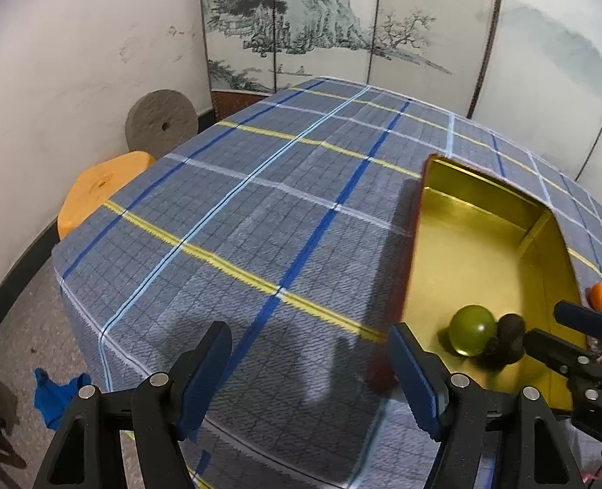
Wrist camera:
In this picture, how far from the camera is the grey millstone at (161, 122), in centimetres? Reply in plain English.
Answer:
The grey millstone at (161, 122) is at a depth of 125 cm.
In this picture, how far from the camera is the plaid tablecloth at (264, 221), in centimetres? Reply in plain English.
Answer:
The plaid tablecloth at (264, 221) is at a depth of 25 cm.
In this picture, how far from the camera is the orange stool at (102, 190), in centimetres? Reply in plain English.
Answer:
The orange stool at (102, 190) is at a depth of 55 cm.
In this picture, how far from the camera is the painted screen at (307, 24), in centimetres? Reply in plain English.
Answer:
The painted screen at (307, 24) is at a depth of 93 cm.
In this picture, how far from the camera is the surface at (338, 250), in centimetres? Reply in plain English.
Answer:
The surface at (338, 250) is at a depth of 23 cm.
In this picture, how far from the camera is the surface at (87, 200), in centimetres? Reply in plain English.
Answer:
The surface at (87, 200) is at a depth of 53 cm.
